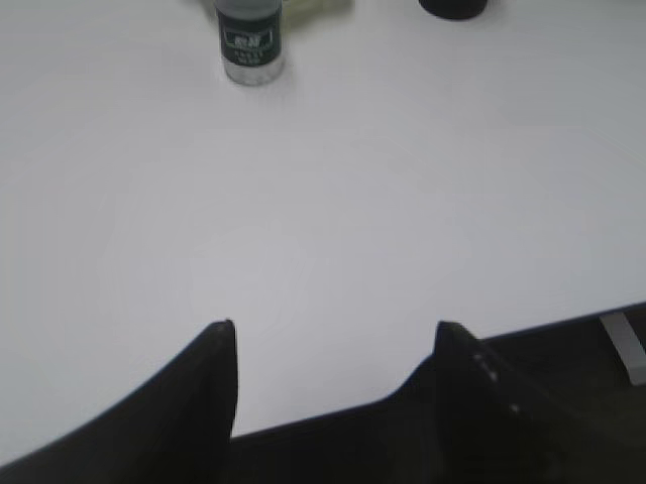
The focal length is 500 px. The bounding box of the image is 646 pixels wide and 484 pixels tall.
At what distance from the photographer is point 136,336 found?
345mm

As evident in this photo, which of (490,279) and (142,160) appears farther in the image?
(142,160)

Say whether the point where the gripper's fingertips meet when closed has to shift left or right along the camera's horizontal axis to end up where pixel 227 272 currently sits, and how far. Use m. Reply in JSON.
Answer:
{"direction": "left", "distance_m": 0.074}

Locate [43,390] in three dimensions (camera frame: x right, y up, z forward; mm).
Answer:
(-180, -107, 323)

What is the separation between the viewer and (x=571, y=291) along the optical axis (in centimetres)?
38.2

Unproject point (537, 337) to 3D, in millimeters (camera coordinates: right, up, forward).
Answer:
(156, -82, 364)

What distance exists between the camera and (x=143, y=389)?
0.086 metres

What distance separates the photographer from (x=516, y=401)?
0.082 metres

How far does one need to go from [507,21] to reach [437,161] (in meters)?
0.228

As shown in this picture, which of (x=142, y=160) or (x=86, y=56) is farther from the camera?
(x=86, y=56)

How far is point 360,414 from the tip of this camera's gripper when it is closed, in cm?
22.6

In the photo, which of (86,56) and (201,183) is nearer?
(201,183)

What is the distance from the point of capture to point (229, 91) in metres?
0.477

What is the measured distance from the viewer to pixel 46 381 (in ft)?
1.070

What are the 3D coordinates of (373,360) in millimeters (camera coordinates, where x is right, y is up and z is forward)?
(35, -95, 345)

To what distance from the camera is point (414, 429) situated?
0.324 m

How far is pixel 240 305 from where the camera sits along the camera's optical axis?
36.2 centimetres

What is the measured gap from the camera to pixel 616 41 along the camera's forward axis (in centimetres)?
54.7

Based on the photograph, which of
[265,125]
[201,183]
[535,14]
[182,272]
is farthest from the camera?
[535,14]

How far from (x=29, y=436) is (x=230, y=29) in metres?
0.338

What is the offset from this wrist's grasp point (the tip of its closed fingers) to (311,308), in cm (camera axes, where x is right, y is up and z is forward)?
(-1.1, -3.0, 24.3)

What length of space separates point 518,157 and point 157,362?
34.6 centimetres

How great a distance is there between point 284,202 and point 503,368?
328mm

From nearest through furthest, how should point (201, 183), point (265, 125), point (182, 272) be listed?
point (182, 272)
point (201, 183)
point (265, 125)

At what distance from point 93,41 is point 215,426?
0.507 metres

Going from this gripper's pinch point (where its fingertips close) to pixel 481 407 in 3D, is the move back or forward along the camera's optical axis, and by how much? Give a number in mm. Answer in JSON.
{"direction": "back", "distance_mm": 33}

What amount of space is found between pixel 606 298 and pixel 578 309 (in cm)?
2.5
